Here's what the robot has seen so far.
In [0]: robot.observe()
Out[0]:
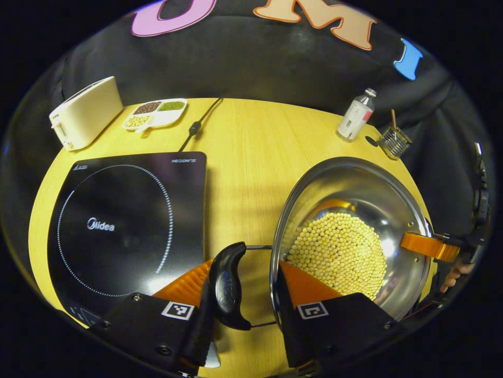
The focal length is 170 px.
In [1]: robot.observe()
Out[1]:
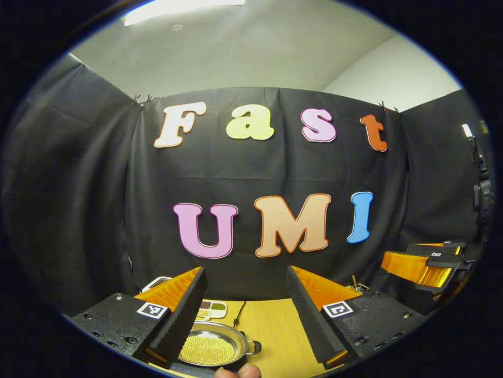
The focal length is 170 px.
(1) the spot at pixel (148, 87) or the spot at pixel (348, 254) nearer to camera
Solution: The spot at pixel (348, 254).
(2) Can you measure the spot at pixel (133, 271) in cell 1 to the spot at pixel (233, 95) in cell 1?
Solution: 52.0 inches.
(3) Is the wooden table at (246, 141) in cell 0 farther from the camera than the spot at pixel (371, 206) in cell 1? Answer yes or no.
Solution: No.
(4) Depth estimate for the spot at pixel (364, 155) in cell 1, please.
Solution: 27.3 inches.
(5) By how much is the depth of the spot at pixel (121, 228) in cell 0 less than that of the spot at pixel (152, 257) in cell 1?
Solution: 23.2 inches.
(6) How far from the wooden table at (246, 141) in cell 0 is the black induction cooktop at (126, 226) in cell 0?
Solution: 10.7 inches.
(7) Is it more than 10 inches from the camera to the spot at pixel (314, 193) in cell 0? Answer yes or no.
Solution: No.
